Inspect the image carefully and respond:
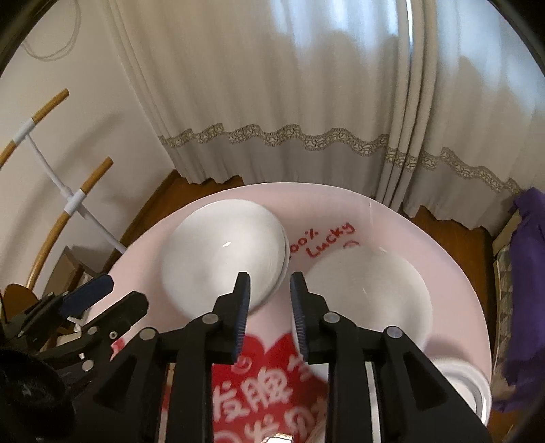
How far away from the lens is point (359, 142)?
28.59 inches

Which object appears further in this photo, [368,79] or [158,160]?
[158,160]

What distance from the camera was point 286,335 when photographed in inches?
7.10

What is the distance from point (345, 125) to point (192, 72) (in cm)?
69.3

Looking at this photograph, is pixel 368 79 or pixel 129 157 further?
pixel 129 157

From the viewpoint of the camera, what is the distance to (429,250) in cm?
19.4

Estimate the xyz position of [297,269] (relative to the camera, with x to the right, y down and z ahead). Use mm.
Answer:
(31, 49, 219)

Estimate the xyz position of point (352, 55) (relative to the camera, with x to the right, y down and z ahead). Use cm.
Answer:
(26.8, -54.1, 47.1)

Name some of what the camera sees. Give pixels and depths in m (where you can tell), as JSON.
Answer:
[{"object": "white bowl", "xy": [467, 385]}, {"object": "table", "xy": [409, 232], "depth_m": 0.214}]

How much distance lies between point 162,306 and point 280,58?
2.579 feet

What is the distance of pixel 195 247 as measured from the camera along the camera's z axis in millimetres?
193

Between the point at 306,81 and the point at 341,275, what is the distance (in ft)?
2.326

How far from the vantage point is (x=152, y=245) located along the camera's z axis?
0.934 ft

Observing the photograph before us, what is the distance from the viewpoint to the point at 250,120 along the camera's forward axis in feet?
2.762

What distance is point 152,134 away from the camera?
1155mm

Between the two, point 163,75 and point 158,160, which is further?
point 158,160

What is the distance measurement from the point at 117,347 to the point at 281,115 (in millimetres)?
885

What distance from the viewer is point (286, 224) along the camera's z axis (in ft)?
0.844
